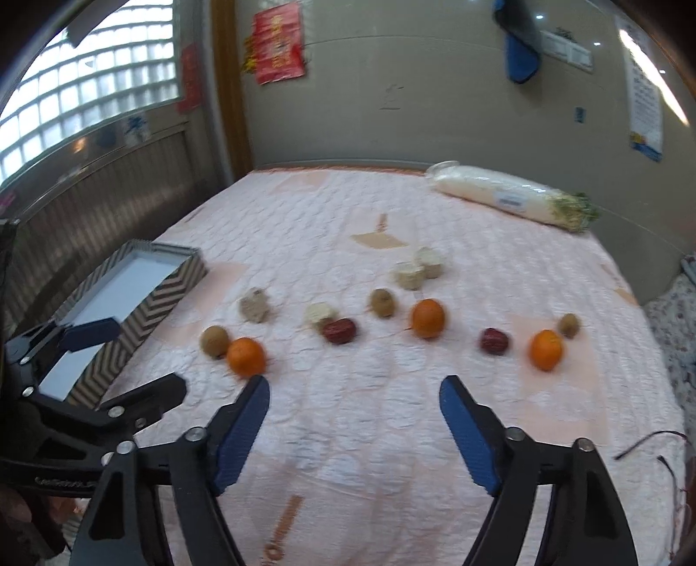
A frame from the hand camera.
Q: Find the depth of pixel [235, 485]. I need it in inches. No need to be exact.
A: 5
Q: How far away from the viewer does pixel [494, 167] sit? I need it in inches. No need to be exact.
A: 24
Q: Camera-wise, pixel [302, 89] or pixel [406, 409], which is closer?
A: pixel [406, 409]
